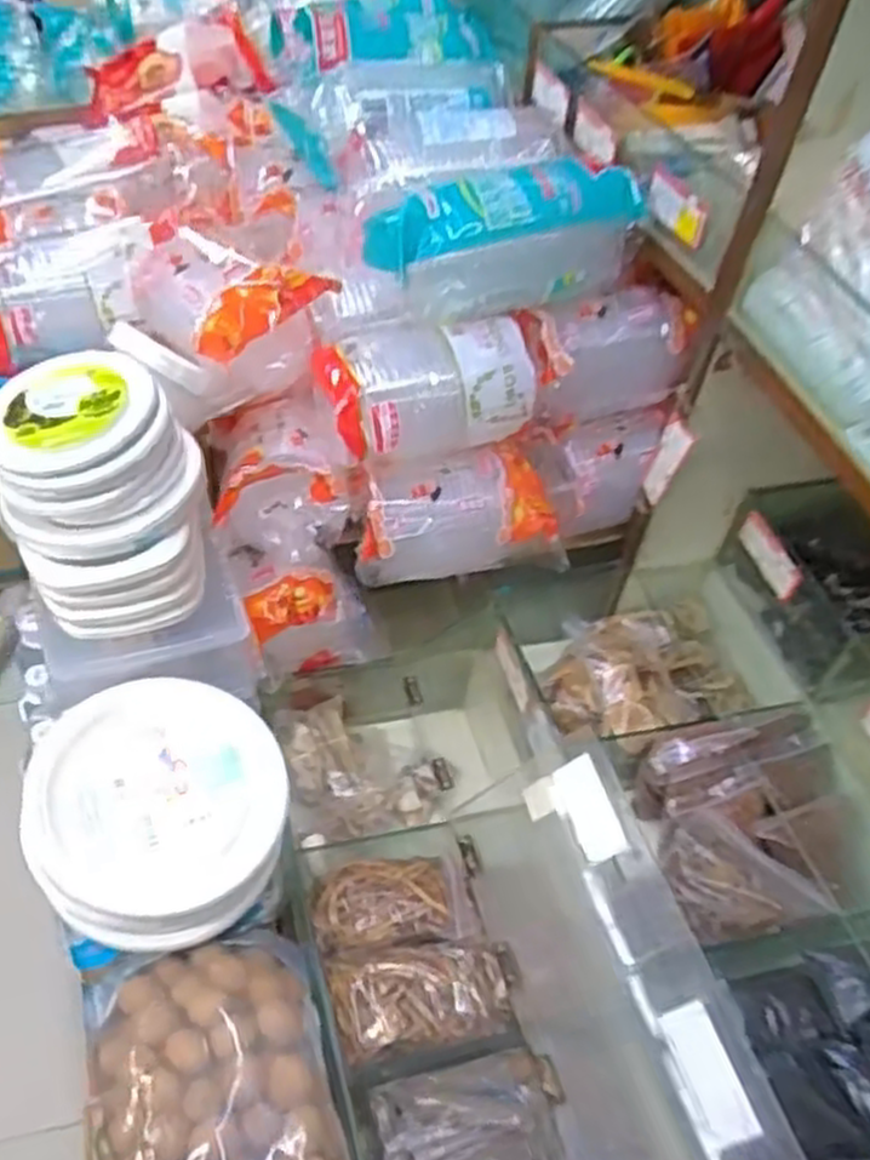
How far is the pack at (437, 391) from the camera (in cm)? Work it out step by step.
Edge pixels: (318, 404), (537, 373)
Actual size ~ 20.8 cm
Size in the image = sqrt((537 - 318)**2 + (404 - 373)**2) = 221 px
Focal length ~ 940 px
Distance from the camera = focal length * actual size / size in the image = 940 * 20.8 / 221 = 88.5 cm
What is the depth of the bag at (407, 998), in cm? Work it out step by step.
Edge pixels: (333, 1013), (508, 976)
Actual size ~ 15.7 cm
Size in the image = sqrt((508 - 333)**2 + (1013 - 976)**2) = 179 px
Distance from the camera = focal length * actual size / size in the image = 940 * 15.7 / 179 = 82.4 cm
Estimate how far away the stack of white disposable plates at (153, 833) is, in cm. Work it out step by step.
Edge pixels: (157, 677), (157, 955)
Actual size ~ 24.8 cm
Size in the image = 955 - 677 = 278 px
Distance from the camera = focal length * actual size / size in the image = 940 * 24.8 / 278 = 83.9 cm
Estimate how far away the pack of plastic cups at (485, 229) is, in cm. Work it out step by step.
Edge pixels: (364, 262), (645, 211)
Actual size ~ 26.1 cm
Size in the image = sqrt((645 - 364)**2 + (262 - 211)**2) = 286 px
Distance from the camera = focal length * actual size / size in the image = 940 * 26.1 / 286 = 85.8 cm
